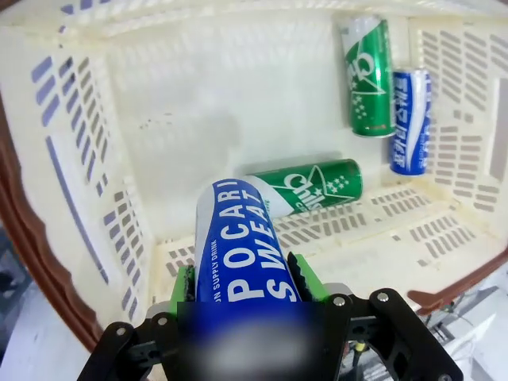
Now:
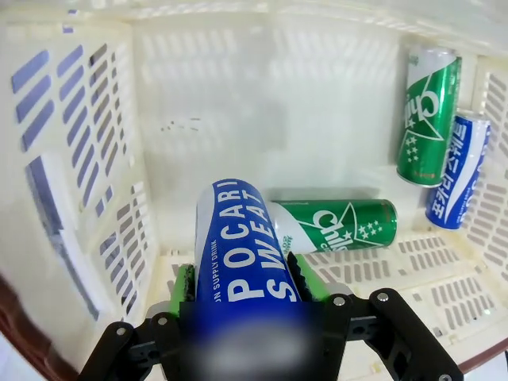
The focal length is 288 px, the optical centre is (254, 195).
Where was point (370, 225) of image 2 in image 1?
[337, 180]
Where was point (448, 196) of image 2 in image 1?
[405, 144]
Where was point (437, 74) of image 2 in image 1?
[367, 37]
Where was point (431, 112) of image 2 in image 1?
[368, 70]
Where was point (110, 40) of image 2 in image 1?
[90, 54]
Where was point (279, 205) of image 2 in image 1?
[253, 177]
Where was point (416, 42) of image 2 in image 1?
[346, 16]
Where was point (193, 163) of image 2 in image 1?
[172, 153]
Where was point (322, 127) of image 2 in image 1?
[277, 103]
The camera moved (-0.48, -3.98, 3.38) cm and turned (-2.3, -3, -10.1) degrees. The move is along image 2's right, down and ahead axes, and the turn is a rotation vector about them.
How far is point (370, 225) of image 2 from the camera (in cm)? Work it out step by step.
Same point in image 1: (337, 180)
Lens distortion: too large to triangulate
Estimated depth ≈ 26.4 cm
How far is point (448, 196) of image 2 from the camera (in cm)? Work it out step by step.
Same point in image 1: (405, 144)
Lens distortion: too large to triangulate
Estimated depth ≈ 26.4 cm
